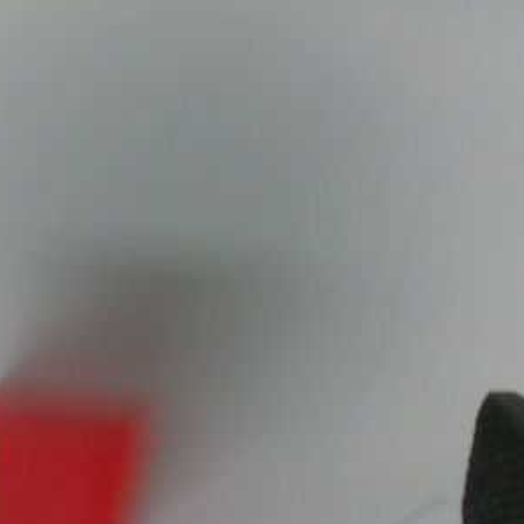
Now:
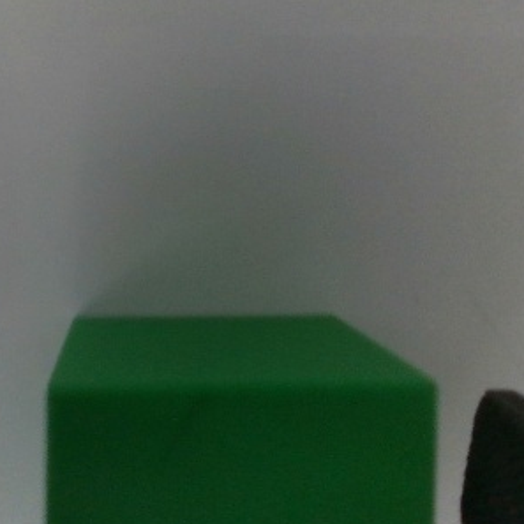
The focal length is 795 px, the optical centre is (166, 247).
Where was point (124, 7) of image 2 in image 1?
out of view
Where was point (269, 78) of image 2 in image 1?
out of view
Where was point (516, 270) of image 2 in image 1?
out of view
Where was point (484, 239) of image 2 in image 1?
out of view
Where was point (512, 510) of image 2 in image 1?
on the gripper
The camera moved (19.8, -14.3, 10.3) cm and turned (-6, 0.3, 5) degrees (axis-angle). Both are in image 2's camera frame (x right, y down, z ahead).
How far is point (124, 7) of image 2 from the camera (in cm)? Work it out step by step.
Same point in image 1: out of view, so can't triangulate
Depth: about 14.9 cm
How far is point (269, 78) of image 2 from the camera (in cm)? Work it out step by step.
Same point in image 1: out of view, so can't triangulate
Depth: about 15.2 cm
